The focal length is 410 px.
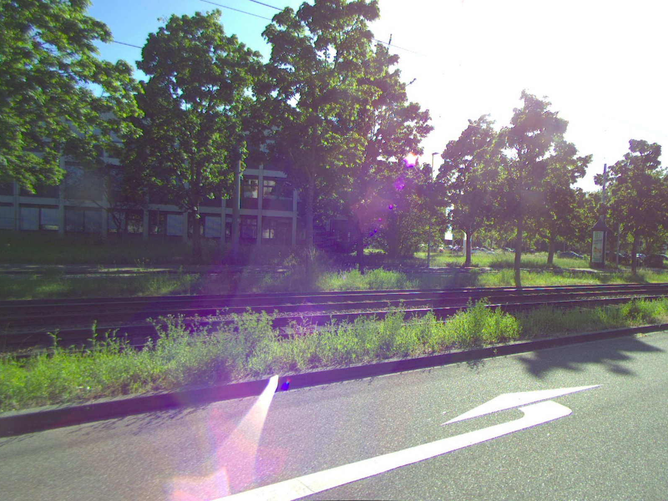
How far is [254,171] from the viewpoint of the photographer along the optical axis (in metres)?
42.9

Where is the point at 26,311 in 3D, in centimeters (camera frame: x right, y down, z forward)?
(-664, 127, 931)

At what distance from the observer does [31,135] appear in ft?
68.2

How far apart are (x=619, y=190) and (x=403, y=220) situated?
1799 cm

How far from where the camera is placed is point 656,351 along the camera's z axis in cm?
609

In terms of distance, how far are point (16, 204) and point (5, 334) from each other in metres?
40.6

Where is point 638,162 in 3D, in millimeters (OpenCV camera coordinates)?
(19518, -5396, 25219)

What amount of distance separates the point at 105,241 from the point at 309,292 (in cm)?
2597

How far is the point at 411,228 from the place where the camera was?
42.2m

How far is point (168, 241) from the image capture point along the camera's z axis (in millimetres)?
35768

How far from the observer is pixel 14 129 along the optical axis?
12.0 meters

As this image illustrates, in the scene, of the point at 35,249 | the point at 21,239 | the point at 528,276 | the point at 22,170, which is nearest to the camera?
the point at 528,276

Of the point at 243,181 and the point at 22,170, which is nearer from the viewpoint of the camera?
the point at 22,170

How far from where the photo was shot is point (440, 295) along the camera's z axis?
553 inches

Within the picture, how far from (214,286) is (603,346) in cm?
1008

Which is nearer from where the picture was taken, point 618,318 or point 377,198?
point 618,318

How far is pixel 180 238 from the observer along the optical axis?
122 ft

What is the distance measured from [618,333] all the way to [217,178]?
2134 centimetres

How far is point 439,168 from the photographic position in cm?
3549

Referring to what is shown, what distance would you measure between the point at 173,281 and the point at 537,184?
20.0 m

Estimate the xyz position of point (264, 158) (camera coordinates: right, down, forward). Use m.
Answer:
(-2.64, -3.35, 15.87)

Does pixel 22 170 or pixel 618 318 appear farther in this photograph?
pixel 22 170

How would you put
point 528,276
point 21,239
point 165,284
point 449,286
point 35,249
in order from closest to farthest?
point 165,284, point 449,286, point 528,276, point 35,249, point 21,239
